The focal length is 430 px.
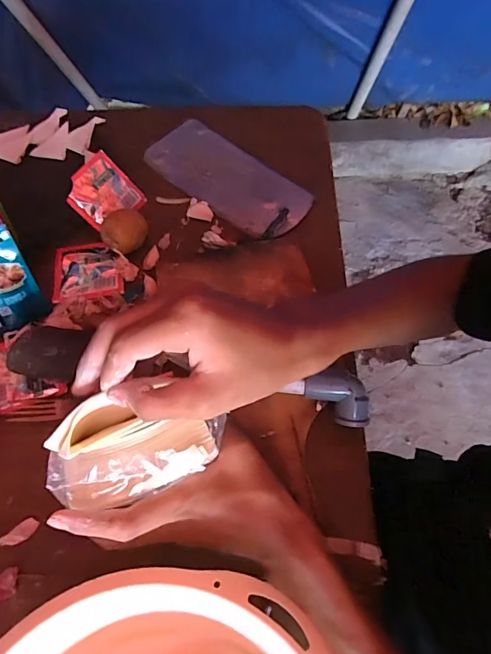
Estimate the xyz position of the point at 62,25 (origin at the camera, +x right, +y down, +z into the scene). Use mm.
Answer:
(-480, -788, 1108)

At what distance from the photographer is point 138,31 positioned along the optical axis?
3.732ft

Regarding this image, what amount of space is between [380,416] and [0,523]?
0.997 m

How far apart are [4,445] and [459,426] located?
1.136 metres

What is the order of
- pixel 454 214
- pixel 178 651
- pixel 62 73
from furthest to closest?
pixel 454 214
pixel 62 73
pixel 178 651

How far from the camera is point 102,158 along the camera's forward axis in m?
0.511

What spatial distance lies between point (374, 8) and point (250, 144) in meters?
0.896

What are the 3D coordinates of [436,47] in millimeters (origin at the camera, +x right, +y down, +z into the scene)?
(582, -854, 1328)

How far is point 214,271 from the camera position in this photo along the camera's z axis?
462 millimetres

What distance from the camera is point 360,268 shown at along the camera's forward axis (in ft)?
4.750

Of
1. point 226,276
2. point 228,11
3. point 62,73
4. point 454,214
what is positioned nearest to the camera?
point 226,276

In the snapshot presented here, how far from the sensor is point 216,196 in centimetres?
53.6

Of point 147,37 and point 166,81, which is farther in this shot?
point 166,81

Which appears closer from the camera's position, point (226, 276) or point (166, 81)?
point (226, 276)

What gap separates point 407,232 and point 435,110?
0.478 metres

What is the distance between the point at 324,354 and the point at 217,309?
0.278 feet

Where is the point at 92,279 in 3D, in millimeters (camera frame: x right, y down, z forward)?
(-175, -54, 483)

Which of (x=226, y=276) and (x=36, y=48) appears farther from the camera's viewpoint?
(x=36, y=48)

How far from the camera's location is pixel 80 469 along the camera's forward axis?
0.872 ft

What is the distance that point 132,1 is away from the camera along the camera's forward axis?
105.0 cm

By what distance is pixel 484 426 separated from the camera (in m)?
1.177

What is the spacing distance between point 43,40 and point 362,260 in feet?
3.742

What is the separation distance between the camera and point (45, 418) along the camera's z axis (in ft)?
1.312
